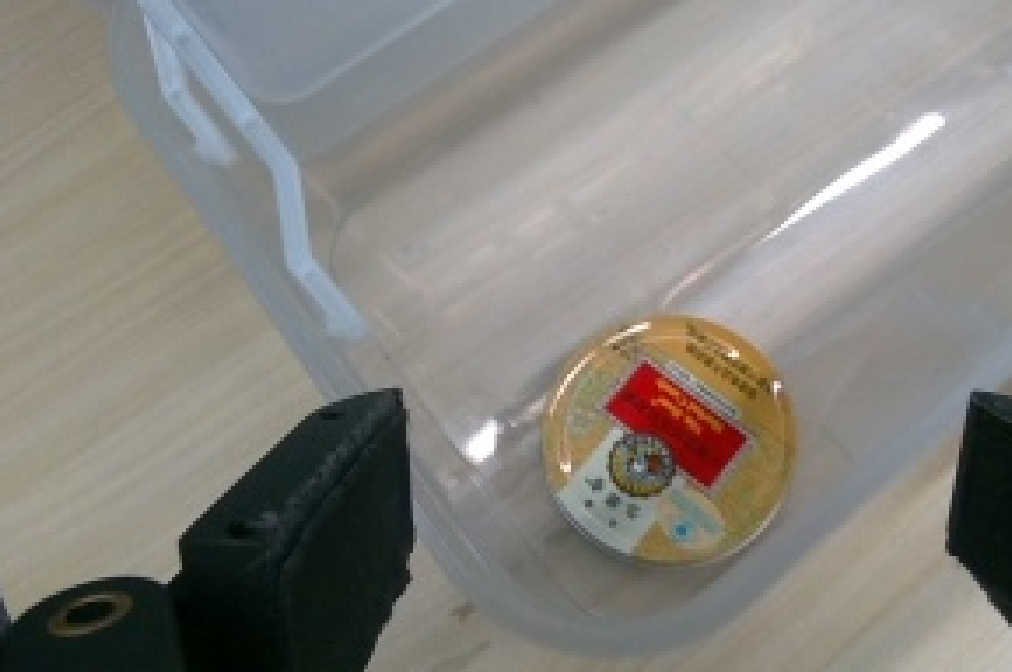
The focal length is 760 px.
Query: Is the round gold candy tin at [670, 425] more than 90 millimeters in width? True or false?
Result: false
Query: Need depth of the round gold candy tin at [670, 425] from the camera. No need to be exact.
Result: 0.21 meters
